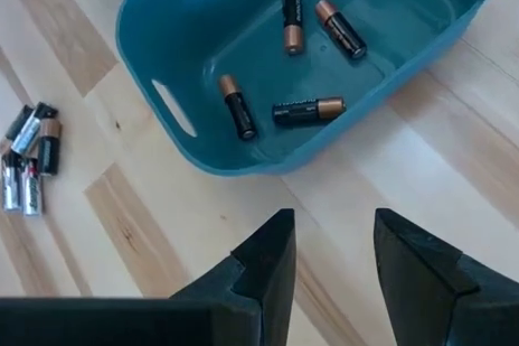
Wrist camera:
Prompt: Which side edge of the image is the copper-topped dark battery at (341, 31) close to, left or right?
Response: right

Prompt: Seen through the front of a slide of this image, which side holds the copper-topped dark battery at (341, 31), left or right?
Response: right

